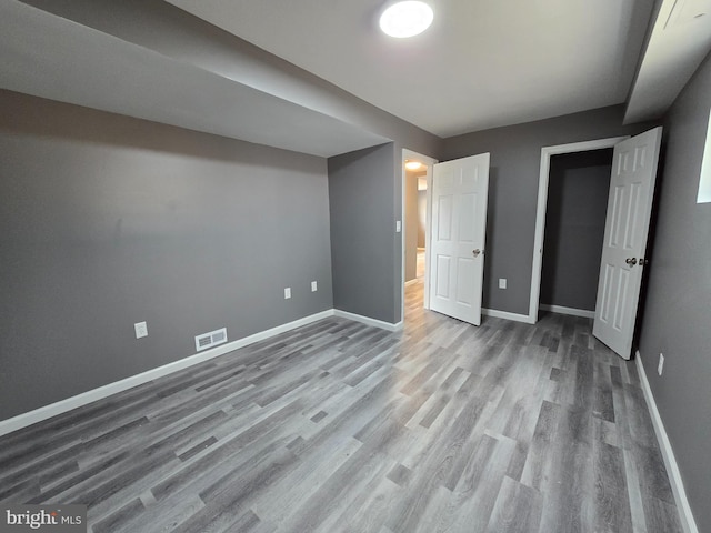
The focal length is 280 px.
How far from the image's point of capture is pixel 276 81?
6.10 ft

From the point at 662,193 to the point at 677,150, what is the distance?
450 millimetres

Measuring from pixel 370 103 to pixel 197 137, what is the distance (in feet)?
5.22

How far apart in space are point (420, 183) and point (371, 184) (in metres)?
6.11

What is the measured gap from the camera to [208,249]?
266 cm

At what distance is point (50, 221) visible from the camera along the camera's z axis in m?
1.88

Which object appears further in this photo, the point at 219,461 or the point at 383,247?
the point at 383,247

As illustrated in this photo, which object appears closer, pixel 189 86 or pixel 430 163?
pixel 189 86

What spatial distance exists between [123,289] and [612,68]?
4.03 meters

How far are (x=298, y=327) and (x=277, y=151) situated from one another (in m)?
2.06

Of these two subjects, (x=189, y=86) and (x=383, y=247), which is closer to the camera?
(x=189, y=86)

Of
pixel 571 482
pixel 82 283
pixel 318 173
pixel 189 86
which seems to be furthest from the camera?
pixel 318 173

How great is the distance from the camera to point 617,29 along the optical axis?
163cm

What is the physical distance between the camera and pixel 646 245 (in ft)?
7.94

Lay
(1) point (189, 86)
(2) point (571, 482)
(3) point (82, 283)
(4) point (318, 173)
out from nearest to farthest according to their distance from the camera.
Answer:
(2) point (571, 482)
(1) point (189, 86)
(3) point (82, 283)
(4) point (318, 173)

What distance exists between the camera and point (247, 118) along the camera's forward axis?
2.21m

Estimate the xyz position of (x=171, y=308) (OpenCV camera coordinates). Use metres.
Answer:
(-1.60, 0.36, 2.46)

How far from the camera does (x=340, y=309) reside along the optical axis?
3.87m

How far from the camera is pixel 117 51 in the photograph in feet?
4.40

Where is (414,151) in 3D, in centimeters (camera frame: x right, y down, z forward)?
(70, -135, 332)

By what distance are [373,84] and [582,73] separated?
159 cm

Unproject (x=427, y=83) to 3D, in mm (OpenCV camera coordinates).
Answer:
(579, -1478, 2279)

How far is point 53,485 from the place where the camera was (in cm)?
145
